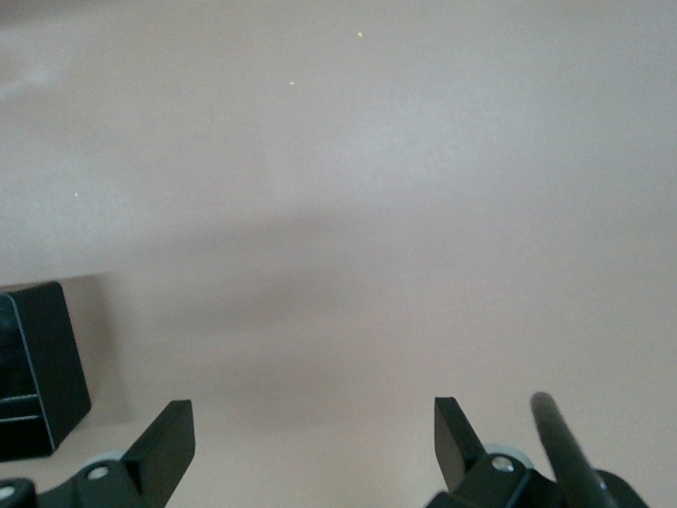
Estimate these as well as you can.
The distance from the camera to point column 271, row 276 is 63 cm.
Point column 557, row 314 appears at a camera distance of 63 cm.
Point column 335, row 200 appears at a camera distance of 60 cm.
